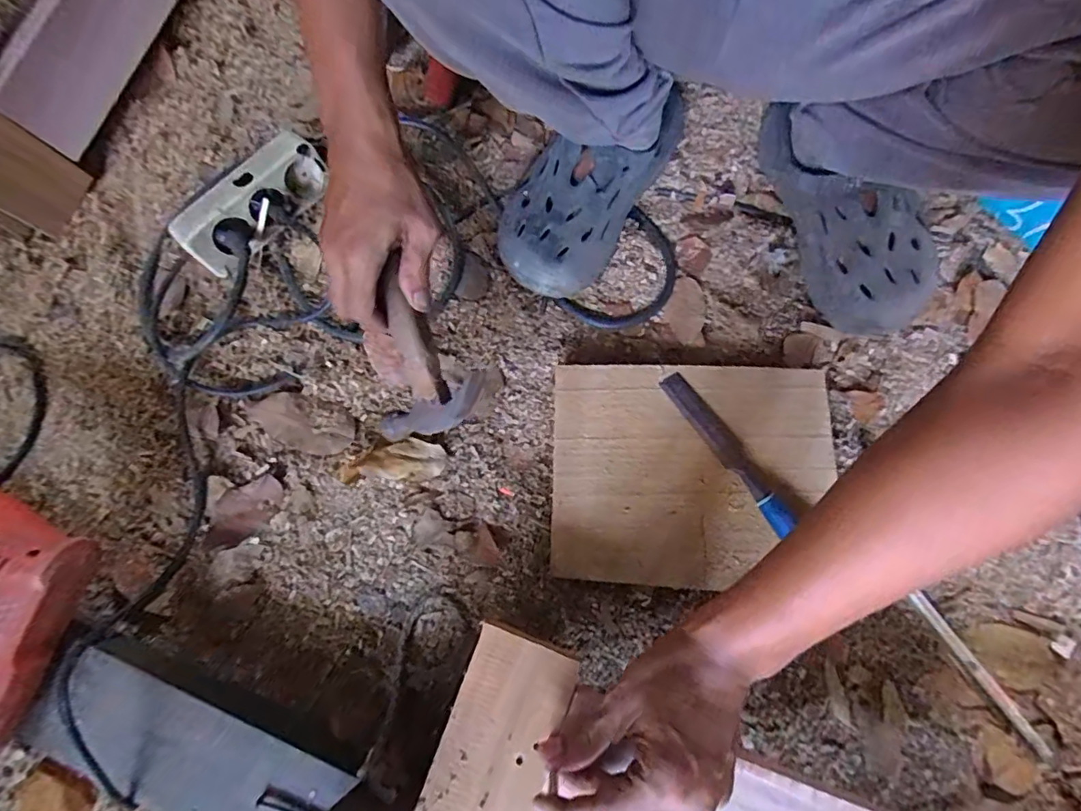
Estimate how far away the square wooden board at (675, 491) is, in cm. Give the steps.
Endpoints: (552, 477), (837, 477)
Actual size ≈ 26.3 cm
Size in pixels = 837 - 552 = 285 px
Focal length ≈ 530 px
Distance from the camera = focal length · actual size / size in pixels = 530 · 26.3 / 285 = 48.9 cm
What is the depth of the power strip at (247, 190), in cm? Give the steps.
Endpoints: (189, 254), (316, 148)
Actual size ≈ 16.7 cm
Size in pixels = √((316 - 189)² + (254 - 148)²) = 165 px
Distance from the camera = focal length · actual size / size in pixels = 530 · 16.7 / 165 = 53.6 cm
